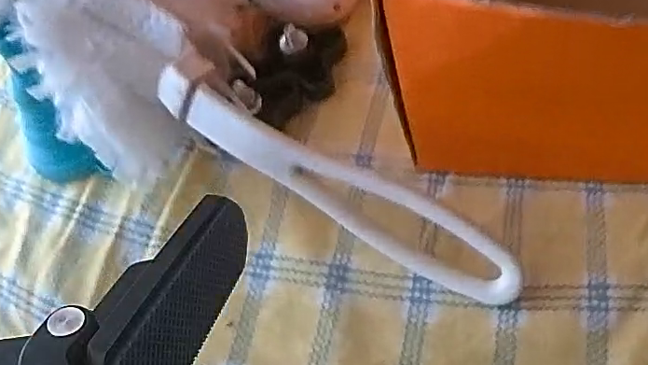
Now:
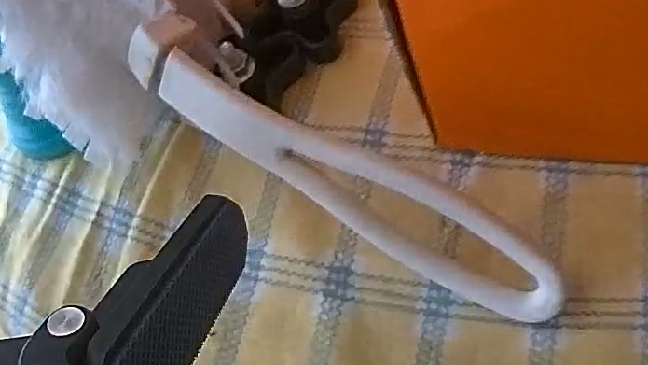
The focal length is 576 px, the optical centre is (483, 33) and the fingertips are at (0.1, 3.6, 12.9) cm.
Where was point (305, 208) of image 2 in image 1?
[307, 217]
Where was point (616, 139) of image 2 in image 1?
[565, 160]
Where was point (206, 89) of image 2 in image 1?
[231, 118]
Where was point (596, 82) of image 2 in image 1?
[545, 111]
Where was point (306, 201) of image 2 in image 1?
[311, 210]
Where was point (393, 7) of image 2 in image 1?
[390, 59]
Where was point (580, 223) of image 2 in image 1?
[534, 226]
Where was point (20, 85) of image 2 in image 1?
[56, 111]
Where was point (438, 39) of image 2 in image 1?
[422, 84]
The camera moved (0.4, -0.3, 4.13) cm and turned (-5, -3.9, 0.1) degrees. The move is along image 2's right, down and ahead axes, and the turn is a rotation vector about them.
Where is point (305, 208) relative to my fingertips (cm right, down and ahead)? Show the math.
Same point in image 1: (307, 217)
Lens distortion: noticeable, but triangulation still works here
Corrected for the turn = (307, 217) rotated by (5, 3.9, -0.1) degrees = (353, 160)
Disparity in x = 353 - 305 = 48 px
Pixels from centre = 353 - 483 = -130 px
Depth = (focal length * move right - pixels from centre * move ahead) / disparity = (576 * 0.4 - (-130) * 4.13) / 48 = (230.4 - (-536.9)) / 48 = 767.3 / 48 = 16.0 cm
Right of the camera ≈ -5.3 cm
Down from the camera ≈ 5.2 cm
Offset = (right, down, depth) - fingertips = (-5.3, 5.2, 16.0) - (0.1, 3.6, 12.9) = (-5.4, 1.6, 3.1) cm
Would closing now pinch that exact spot? no
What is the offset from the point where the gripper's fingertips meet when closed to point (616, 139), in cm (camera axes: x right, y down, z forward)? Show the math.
Same point in image 1: (565, 160)
Lens distortion: small
Corrected for the turn = (565, 160) rotated by (5, 3.9, -0.1) degrees = (604, 109)
Disparity in y = 109 - 139 = -30 px
Pixels from centre = 109 - 33 = 76 px
Depth = (focal length * move down - pixels from centre * move ahead) / disparity = (576 * (-0.3) - 76 * 4.13) / (-30) = (-172.8 - 313.88) / (-30) = -486.68 / (-30) = 16.2 cm
Right of the camera ≈ 3.9 cm
Down from the camera ≈ 3.1 cm
Offset = (right, down, depth) - fingertips = (3.9, 3.1, 16.2) - (0.1, 3.6, 12.9) = (3.8, -0.5, 3.3) cm
Would closing now pinch that exact spot? no
